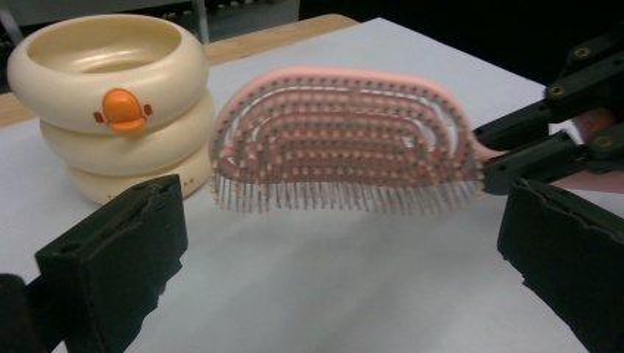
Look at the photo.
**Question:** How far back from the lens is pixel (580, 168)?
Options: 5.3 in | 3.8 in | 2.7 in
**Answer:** 5.3 in

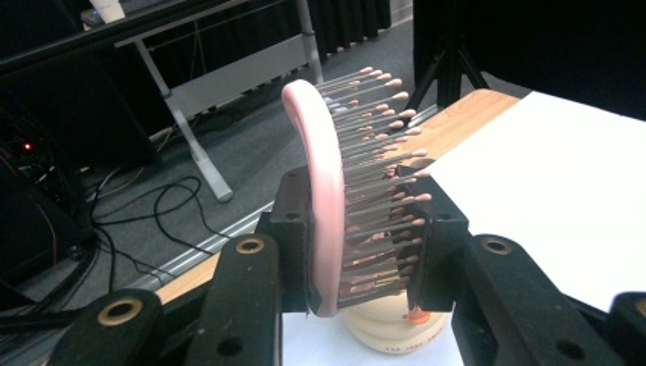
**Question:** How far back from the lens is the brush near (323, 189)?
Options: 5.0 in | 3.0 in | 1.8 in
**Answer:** 3.0 in

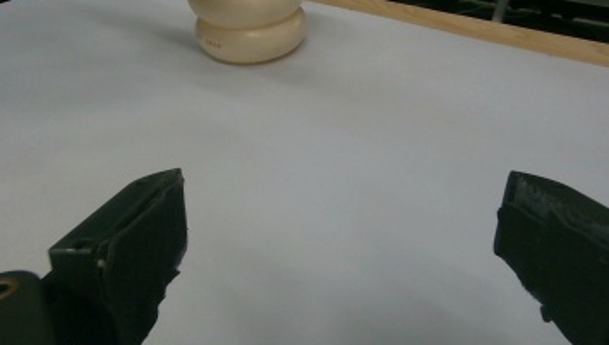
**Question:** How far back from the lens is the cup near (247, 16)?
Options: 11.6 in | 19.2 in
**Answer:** 11.6 in

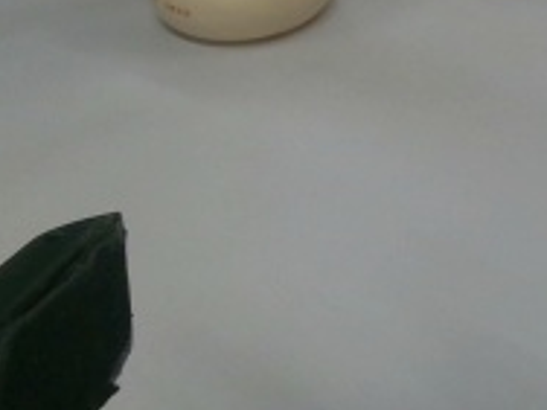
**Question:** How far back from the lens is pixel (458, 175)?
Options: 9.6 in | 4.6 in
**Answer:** 9.6 in

